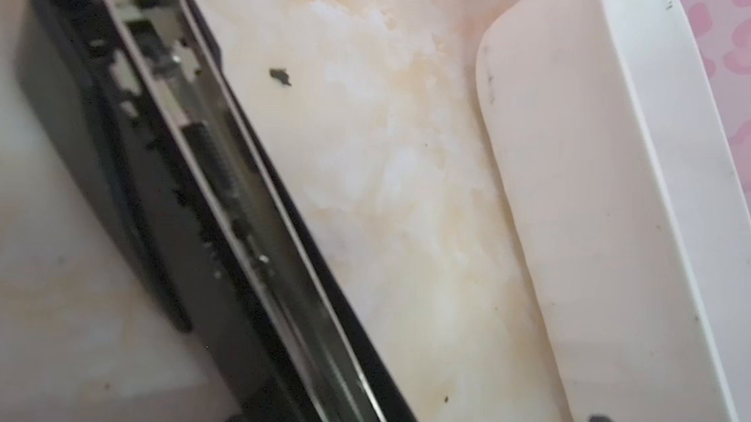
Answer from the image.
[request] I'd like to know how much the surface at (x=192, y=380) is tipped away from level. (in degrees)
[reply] Approx. 0°.
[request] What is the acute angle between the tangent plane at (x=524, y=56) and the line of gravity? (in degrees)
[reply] Approx. 9°.
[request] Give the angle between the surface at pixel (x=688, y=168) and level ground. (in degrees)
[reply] Approx. 87°.
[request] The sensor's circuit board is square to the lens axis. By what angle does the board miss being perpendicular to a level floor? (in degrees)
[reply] Approx. 47°.
